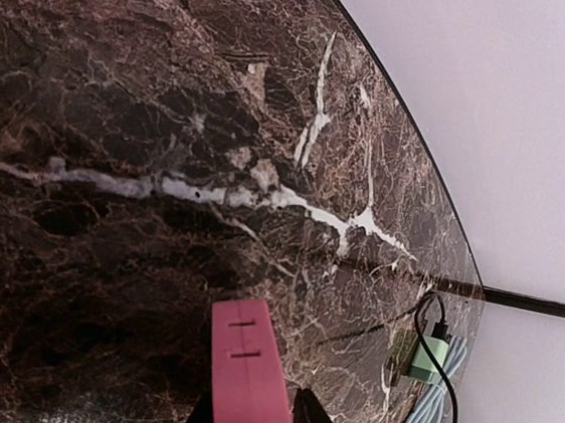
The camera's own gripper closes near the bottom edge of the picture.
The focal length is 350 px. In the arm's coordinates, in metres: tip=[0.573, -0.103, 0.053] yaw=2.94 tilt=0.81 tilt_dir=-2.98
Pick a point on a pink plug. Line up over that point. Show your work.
Pink plug: pixel (247, 382)
Spot straight below the gripper: (195, 365)
Error right in the image ≈ -0.016 m (as if seen from straight overhead; perspective puts the point's pixel right of the landing spot)
Error up in the image ≈ 0.022 m (as if seen from straight overhead; perspective puts the point's pixel below the landing spot)
Image right, in the arm's axes = (cos(yaw), sin(yaw)) = (cos(2.94), sin(2.94)) = (-0.980, 0.200)
Image up, in the arm's axes = (-sin(yaw), cos(yaw)) = (-0.200, -0.980)
Move = error right * image right + error up * image up = -0.016 * (-0.980, 0.200) + 0.022 * (-0.200, -0.980) = (0.011, -0.025) m
Target = tip + move = (0.573, -0.103) + (0.011, -0.025) = (0.584, -0.128) m
Length of the move = sqrt(0.011^2 + (-0.025)^2) = 0.027 m
Lined up already (within 0.02 m)? 0.027 >= 0.02, so no
